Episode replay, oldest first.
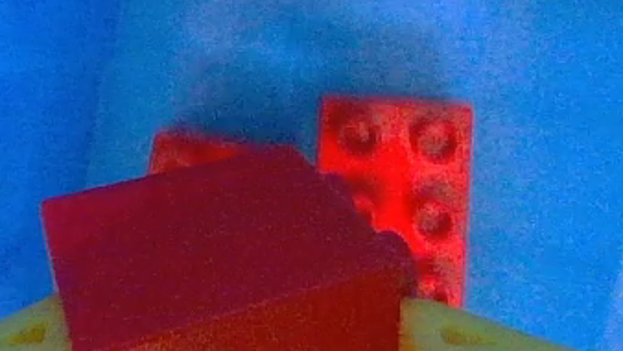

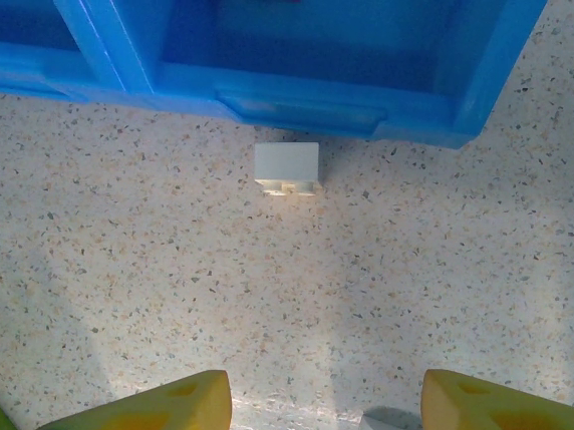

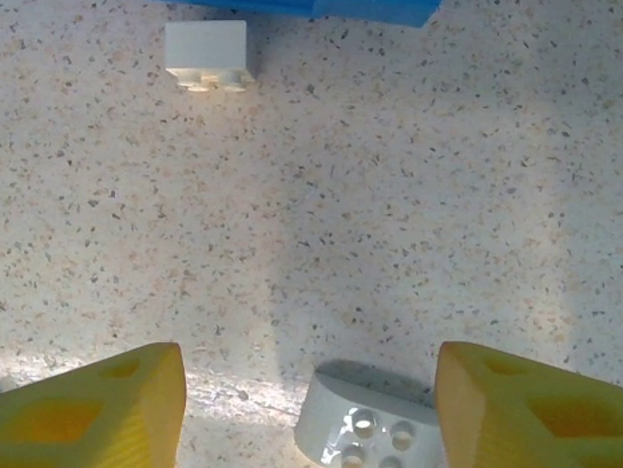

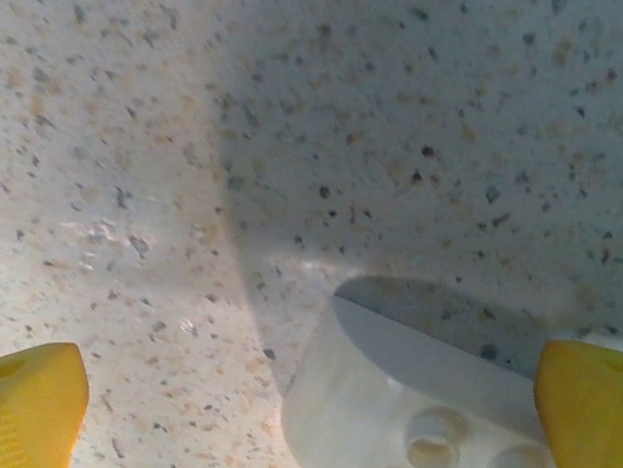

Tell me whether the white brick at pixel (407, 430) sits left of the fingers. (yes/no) No
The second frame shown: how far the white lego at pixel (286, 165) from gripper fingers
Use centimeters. 12.4 centimeters
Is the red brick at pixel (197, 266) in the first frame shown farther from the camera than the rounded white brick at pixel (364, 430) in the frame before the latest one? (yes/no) No
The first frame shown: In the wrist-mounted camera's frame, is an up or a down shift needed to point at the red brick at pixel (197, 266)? Up
